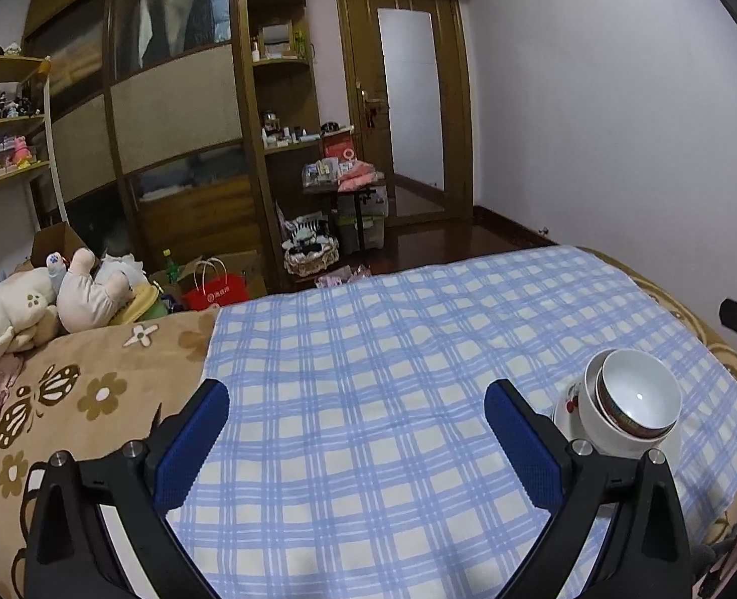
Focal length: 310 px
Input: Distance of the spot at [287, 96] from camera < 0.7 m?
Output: no
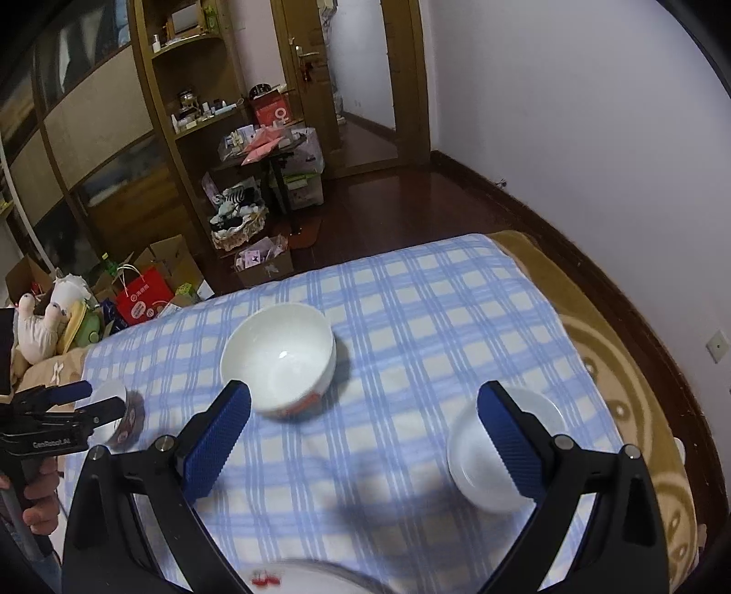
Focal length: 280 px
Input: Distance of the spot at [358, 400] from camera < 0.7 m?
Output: yes
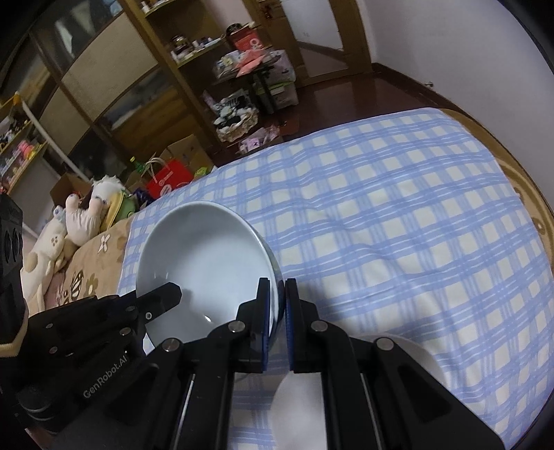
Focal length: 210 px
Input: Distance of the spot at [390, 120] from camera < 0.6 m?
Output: yes
